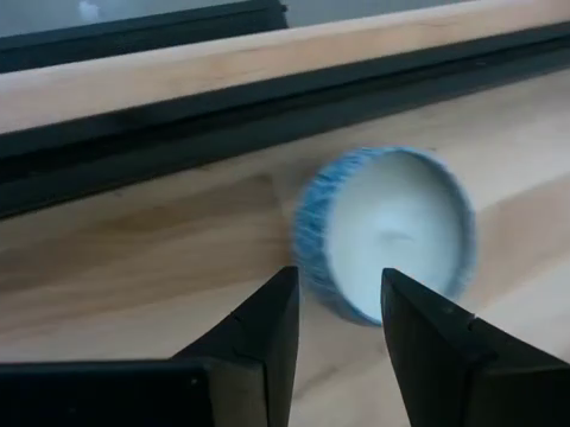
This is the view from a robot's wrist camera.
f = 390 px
What's the distance between the gripper's fingertips and the white candle at column 387, row 242?
1.0 inches
